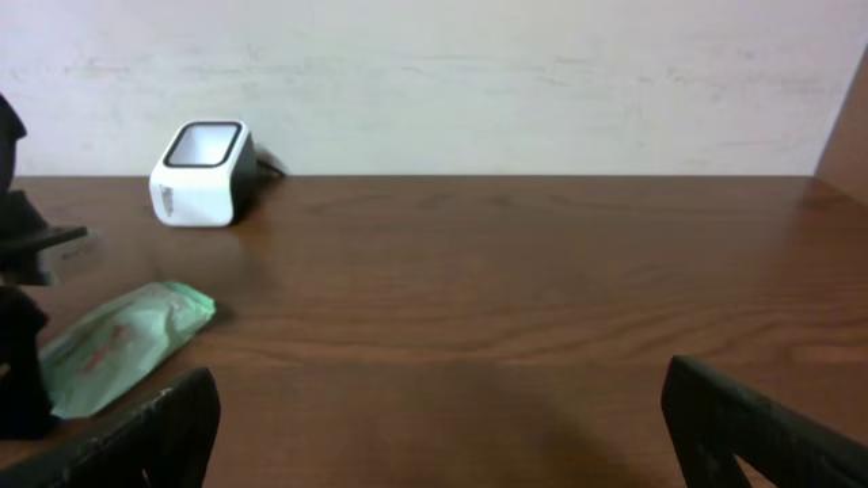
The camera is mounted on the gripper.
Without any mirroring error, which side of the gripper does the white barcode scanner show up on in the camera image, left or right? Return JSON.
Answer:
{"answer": "left"}
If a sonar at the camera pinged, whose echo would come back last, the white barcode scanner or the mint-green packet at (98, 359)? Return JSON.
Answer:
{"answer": "the white barcode scanner"}
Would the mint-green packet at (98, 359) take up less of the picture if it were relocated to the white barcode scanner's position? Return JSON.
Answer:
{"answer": "yes"}
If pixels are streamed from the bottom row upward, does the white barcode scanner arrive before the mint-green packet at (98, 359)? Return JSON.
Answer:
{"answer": "no"}
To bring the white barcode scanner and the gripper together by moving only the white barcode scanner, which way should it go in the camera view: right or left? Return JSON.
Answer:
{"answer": "right"}
